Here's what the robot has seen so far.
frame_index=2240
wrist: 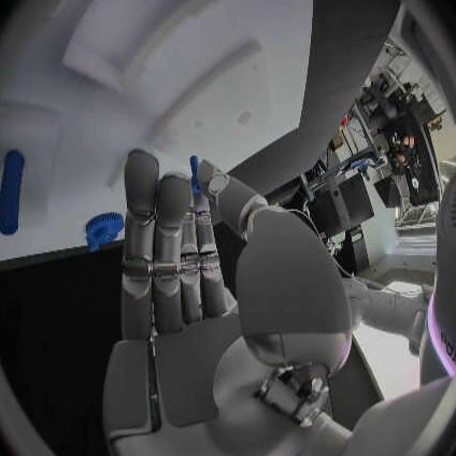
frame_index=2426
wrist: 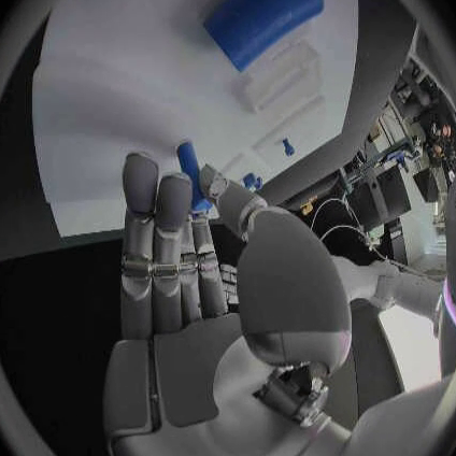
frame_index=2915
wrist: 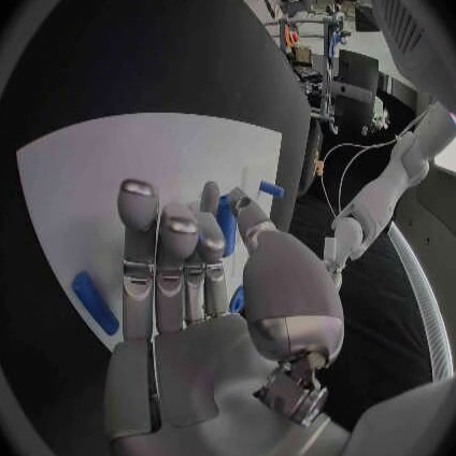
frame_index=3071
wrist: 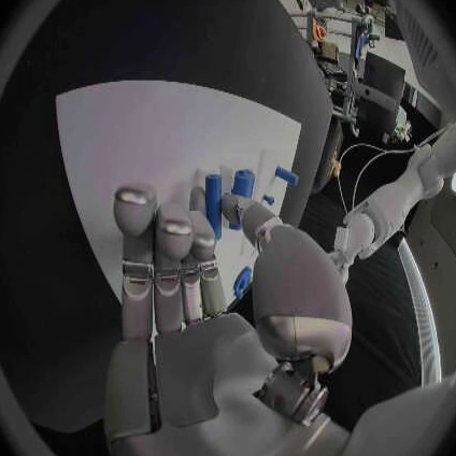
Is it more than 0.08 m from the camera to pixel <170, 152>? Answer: yes
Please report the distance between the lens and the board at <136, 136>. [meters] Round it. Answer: Its depth is about 0.09 m.
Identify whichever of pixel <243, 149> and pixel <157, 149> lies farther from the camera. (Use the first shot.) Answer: pixel <243, 149>
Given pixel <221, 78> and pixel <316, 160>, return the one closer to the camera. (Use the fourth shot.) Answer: That's pixel <221, 78>.
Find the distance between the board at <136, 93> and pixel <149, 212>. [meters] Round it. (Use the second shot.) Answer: I get 0.07 m.
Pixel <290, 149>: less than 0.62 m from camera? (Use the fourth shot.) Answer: yes
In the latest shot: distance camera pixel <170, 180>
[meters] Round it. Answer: Roughly 0.13 m.
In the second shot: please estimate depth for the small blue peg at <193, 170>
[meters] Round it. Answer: 0.12 m.
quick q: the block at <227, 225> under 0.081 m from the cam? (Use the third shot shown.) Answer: no
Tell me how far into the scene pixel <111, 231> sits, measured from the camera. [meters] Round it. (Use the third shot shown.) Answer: Depth: 0.09 m.
